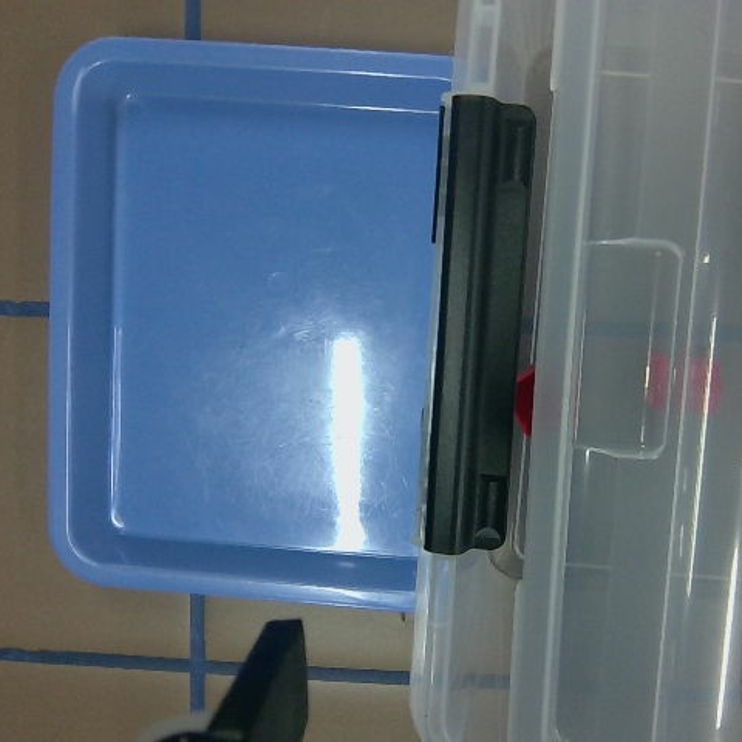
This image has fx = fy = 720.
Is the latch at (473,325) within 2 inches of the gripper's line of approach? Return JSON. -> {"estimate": false}
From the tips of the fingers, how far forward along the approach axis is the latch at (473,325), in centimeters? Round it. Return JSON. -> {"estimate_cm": 12}
